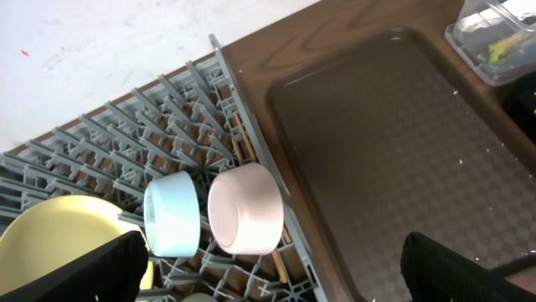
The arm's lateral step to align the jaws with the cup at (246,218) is 0.025 m to the left.
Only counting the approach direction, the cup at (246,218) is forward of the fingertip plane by 0.163 m.
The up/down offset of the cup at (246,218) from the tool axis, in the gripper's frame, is 0.123 m down.
